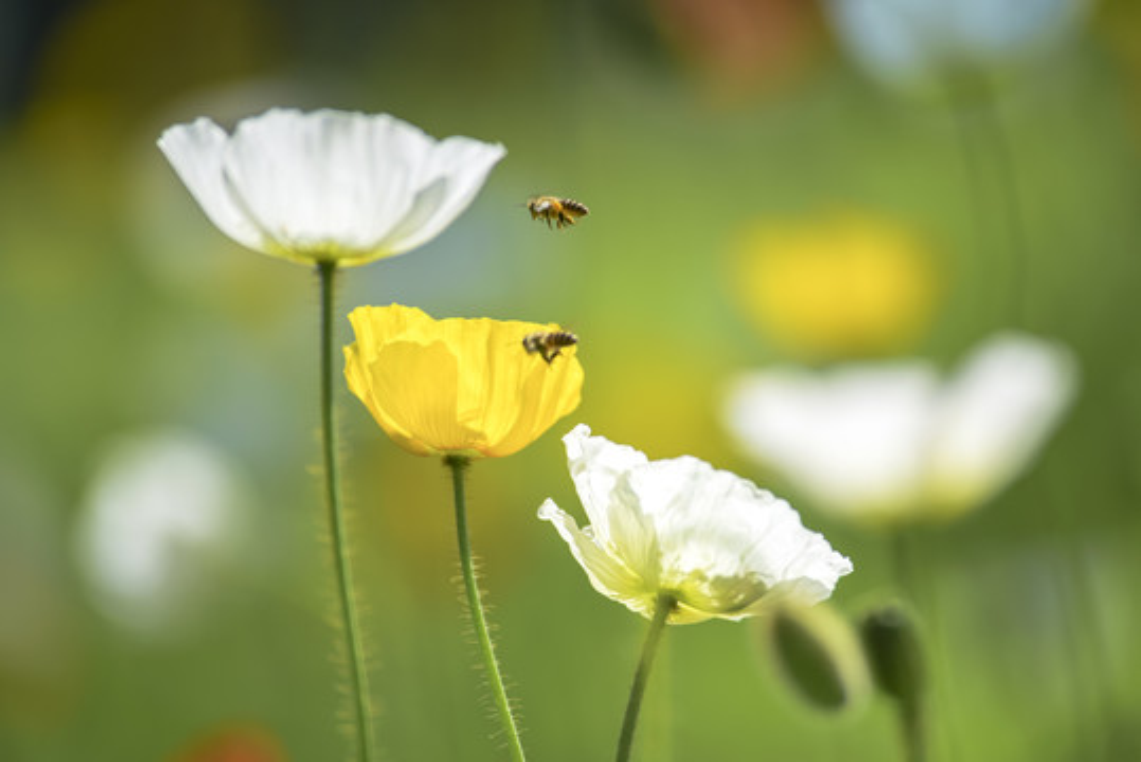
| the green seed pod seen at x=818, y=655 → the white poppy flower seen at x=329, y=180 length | 0.15m. |
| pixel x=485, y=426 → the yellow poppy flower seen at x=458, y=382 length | 0.01m. |
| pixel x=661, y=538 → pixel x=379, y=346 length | 0.07m. |
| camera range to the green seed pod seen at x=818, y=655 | 0.52m. |
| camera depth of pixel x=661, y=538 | 0.47m. |
